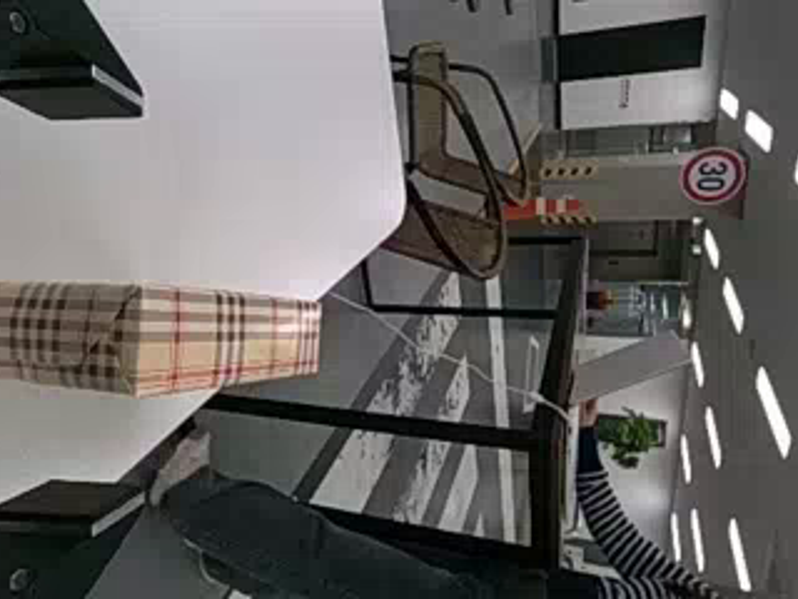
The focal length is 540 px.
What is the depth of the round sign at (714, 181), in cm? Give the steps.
Physical size ≈ 42.8 cm
Edges: (714, 148), (714, 203)
Size in pixels = 203 - 148 = 55 px
Distance from the camera = focal length × physical size / size in pixels = 540 × 42.8 / 55 = 420.2 cm
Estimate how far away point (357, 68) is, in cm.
50.8
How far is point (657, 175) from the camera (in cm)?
589.1
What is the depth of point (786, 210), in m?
5.273
